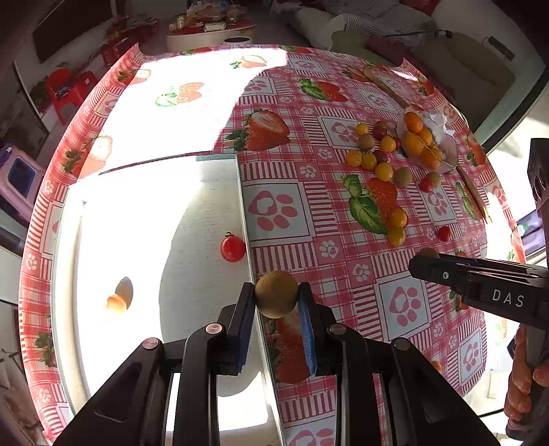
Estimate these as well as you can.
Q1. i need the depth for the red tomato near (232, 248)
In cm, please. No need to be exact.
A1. 17 cm

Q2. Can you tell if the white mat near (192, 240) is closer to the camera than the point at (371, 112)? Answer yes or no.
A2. yes

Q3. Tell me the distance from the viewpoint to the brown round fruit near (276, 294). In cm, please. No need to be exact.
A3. 11 cm

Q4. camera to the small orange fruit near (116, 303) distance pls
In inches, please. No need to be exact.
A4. 5 in

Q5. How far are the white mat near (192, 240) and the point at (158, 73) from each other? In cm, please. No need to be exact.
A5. 40 cm

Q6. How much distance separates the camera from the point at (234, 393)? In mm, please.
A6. 139 mm

